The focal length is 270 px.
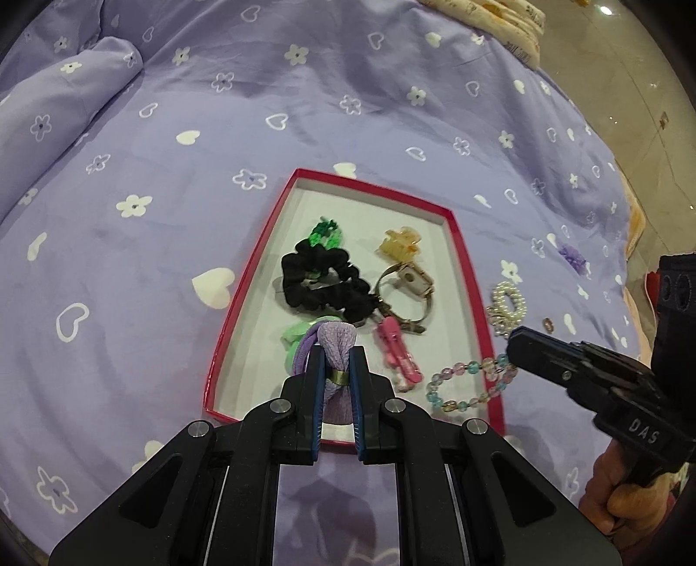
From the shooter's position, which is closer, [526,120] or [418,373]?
[418,373]

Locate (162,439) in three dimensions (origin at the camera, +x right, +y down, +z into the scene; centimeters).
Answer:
(-10.6, 9.3, 12.0)

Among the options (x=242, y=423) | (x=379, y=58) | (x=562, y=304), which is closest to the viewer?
(x=242, y=423)

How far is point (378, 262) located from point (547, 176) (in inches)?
22.68

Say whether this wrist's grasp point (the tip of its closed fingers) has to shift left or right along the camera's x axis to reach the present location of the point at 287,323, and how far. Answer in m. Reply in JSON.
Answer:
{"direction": "left", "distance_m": 0.037}

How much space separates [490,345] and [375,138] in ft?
1.213

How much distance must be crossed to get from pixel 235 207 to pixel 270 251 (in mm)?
69

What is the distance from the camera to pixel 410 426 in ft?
0.224

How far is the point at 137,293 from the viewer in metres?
0.177

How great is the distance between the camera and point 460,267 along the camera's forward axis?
0.280m

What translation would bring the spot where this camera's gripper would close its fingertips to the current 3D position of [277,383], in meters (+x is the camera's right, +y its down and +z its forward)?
(-0.040, 0.033, 0.047)

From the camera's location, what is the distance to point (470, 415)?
0.186 meters

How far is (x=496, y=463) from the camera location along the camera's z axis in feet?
0.166

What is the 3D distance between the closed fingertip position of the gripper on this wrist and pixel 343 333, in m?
0.017

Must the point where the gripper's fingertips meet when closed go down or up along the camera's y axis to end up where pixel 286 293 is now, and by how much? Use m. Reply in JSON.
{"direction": "up", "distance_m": 0.030}

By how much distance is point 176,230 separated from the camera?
225 millimetres

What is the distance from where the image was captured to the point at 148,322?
16.8 cm

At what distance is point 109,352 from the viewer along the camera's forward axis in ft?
0.455

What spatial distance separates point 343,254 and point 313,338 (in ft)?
0.376

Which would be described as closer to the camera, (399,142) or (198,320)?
(198,320)

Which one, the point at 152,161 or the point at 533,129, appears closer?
the point at 152,161

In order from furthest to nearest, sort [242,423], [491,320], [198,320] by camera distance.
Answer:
1. [491,320]
2. [198,320]
3. [242,423]

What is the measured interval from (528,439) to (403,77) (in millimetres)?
580

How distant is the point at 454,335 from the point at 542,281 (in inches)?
9.84

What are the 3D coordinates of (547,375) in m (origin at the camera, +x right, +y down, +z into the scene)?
(0.114, 0.048, 0.105)

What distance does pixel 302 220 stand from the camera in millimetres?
287

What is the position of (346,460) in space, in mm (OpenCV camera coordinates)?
(6, 108, 141)
